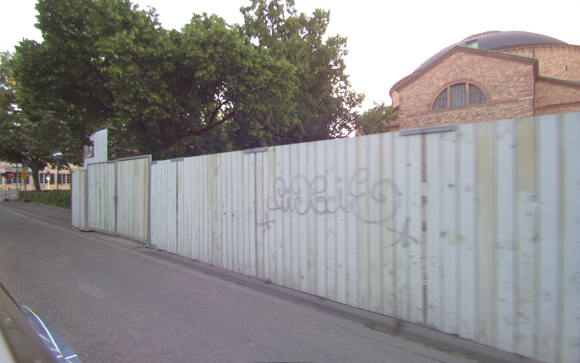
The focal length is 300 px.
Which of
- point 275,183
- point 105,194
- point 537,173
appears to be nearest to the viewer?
point 537,173

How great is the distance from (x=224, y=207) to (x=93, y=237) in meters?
6.31

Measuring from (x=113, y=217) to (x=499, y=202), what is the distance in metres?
9.41

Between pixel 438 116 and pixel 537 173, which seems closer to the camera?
pixel 537 173

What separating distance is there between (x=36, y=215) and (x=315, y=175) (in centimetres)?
1859

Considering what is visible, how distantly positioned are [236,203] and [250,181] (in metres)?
0.53

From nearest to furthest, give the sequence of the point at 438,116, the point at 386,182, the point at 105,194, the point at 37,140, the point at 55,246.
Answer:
1. the point at 386,182
2. the point at 55,246
3. the point at 105,194
4. the point at 37,140
5. the point at 438,116

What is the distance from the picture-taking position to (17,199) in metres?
32.7

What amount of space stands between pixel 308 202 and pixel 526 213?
7.43ft

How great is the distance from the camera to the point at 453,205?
292cm

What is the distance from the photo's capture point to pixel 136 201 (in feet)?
25.7

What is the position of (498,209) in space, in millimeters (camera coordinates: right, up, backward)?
(1891, -251, -2675)

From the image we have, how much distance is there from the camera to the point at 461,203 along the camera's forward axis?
2.87 metres

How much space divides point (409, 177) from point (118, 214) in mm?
8194

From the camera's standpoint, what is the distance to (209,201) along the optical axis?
18.1ft

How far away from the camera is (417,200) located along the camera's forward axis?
313cm

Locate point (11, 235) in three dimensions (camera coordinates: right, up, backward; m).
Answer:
(-8.94, -1.75, -9.84)

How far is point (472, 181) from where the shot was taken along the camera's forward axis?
281 centimetres

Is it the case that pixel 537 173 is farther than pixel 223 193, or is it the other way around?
pixel 223 193

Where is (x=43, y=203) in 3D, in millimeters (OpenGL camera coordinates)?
(-20151, -1877, -25083)

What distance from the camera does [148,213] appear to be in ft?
23.8

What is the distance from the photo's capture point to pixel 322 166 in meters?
3.90

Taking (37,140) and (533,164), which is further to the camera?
(37,140)
